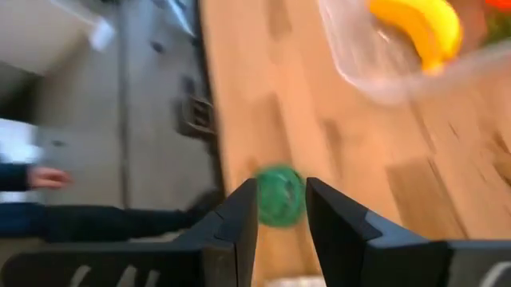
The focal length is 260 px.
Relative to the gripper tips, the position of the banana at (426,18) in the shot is higher.
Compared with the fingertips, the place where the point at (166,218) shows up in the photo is lower.
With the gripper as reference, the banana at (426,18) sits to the right.
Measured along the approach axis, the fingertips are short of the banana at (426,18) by 5.7 inches.
